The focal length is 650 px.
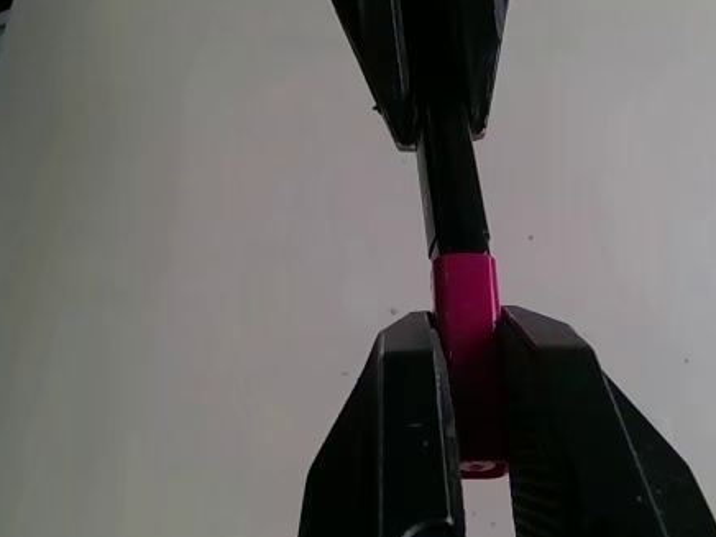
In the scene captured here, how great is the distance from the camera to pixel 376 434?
67 mm

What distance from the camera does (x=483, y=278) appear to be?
9.8cm

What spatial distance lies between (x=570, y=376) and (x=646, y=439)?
0.010 meters

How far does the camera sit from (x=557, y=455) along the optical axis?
2.55 inches

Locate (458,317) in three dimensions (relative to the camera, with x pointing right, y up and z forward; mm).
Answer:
(15, -7, 96)

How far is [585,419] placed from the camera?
67 millimetres

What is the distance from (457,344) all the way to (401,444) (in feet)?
0.103

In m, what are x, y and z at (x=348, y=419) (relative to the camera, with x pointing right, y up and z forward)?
(-0.001, -0.017, 0.071)

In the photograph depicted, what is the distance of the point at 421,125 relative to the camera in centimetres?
10.8

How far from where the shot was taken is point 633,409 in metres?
0.069

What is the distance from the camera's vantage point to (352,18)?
0.104m

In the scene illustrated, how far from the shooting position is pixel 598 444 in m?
0.064

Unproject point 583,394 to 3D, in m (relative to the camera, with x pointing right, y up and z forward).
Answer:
(0.025, -0.014, 0.069)

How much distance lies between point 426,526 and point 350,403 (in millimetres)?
19

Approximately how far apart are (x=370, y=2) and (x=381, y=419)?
0.221ft

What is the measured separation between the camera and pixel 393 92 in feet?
0.345

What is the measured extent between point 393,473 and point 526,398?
0.073 ft
